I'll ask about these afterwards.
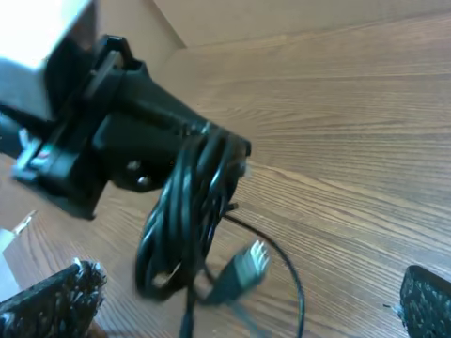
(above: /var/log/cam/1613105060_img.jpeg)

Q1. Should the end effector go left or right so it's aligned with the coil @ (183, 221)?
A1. left

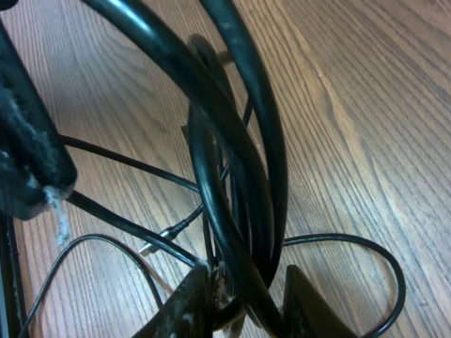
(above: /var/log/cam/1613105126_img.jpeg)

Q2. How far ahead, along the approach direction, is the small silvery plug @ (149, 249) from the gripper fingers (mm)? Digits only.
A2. 158

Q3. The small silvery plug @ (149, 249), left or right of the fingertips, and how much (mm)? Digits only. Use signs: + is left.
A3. 100

